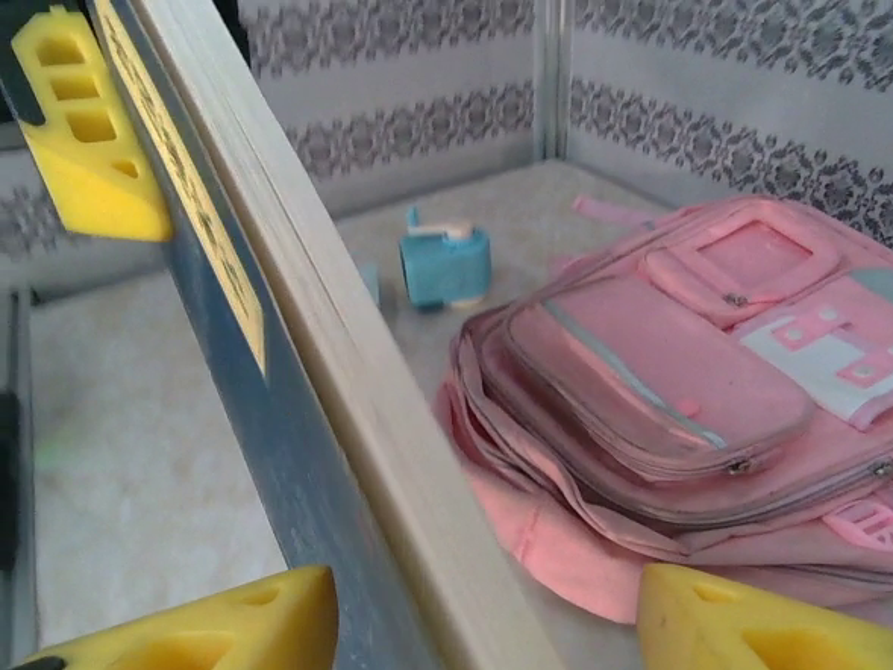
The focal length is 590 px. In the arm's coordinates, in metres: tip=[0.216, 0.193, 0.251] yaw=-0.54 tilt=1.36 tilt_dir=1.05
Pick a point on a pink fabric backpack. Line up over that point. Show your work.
Pink fabric backpack: pixel (730, 393)
Spot straight below the gripper: (494, 588)
Gap right in the picture ≈ 0.149 m
Gap up in the picture ≈ 0.247 m
Picture right, in the arm's axes = (cos(yaw), sin(yaw)) = (cos(-0.54), sin(-0.54)) = (0.858, -0.514)
Picture up, in the arm's axes = (-sin(yaw), cos(yaw)) = (0.514, 0.858)
Move = gap right × picture right + gap up × picture up = 0.149 × (0.858, -0.514) + 0.247 × (0.514, 0.858) = (0.255, 0.135) m
Goal = tip + move = (0.216, 0.193) + (0.255, 0.135) = (0.471, 0.328) m
Length of the move = √(0.255² + 0.135²) = 0.289 m
Lined up before the move (within 0.02 m)? 0.289 ≥ 0.02, so no
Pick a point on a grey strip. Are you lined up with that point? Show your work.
Grey strip: pixel (578, 332)
Spot straight below the gripper: (494, 588)
Gap right in the picture ≈ 0.054 m
Gap up in the picture ≈ 0.308 m
Picture right, in the arm's axes = (cos(yaw), sin(yaw)) = (cos(-0.54), sin(-0.54)) = (0.858, -0.514)
Picture up, in the arm's axes = (-sin(yaw), cos(yaw)) = (0.514, 0.858)
Move = gap right × picture right + gap up × picture up = 0.054 × (0.858, -0.514) + 0.308 × (0.514, 0.858) = (0.205, 0.237) m
Goal = tip + move = (0.216, 0.193) + (0.205, 0.237) = (0.421, 0.430) m
Length of the move = √(0.205² + 0.237²) = 0.313 m
Lined up (within 0.02 m)? 0.313 ≥ 0.02, so no
